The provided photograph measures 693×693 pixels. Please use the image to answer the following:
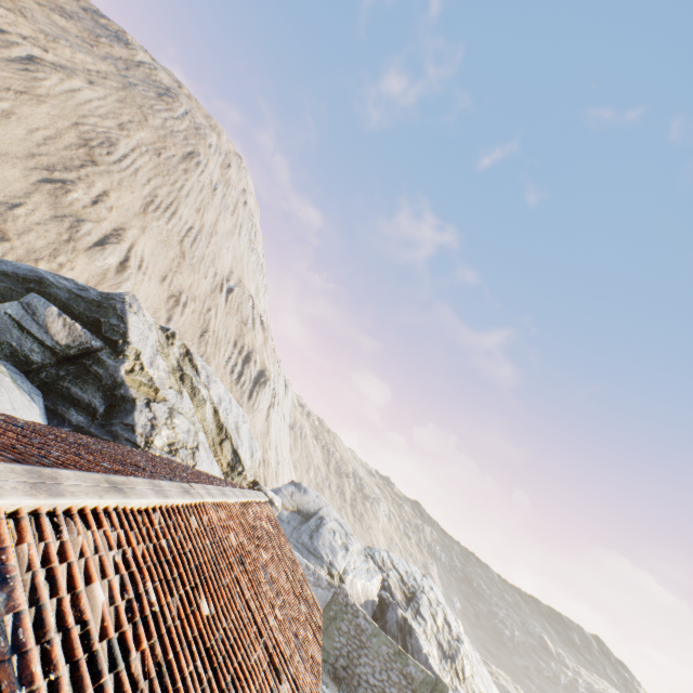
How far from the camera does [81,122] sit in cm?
3706

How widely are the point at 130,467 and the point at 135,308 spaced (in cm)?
1309

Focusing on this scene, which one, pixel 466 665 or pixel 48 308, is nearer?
pixel 48 308

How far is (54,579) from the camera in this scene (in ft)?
8.21

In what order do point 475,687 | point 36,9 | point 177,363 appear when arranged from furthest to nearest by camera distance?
point 36,9 > point 475,687 > point 177,363

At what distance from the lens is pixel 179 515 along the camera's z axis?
505 cm

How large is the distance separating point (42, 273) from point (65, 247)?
15186mm

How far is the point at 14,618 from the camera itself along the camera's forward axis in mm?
2104

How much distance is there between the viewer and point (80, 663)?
2.34 metres

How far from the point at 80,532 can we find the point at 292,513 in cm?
2247

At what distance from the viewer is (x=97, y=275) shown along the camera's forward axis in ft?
98.1

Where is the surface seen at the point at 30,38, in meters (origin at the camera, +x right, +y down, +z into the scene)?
(-32.88, -32.09, 36.09)

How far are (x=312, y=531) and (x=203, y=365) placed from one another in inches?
491

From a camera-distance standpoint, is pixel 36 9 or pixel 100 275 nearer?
pixel 100 275

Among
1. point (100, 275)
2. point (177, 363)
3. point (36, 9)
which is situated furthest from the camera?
point (36, 9)

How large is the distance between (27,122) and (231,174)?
1552 inches

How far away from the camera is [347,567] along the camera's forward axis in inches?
826

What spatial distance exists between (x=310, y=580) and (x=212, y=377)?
1235cm

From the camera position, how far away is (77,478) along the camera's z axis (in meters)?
3.41

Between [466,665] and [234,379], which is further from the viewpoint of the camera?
[234,379]

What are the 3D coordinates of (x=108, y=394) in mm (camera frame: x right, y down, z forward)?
(-9662, 1959, 14086)

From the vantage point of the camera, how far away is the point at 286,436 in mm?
62125

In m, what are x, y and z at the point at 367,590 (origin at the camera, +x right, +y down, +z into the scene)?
(1.30, 15.08, 21.41)
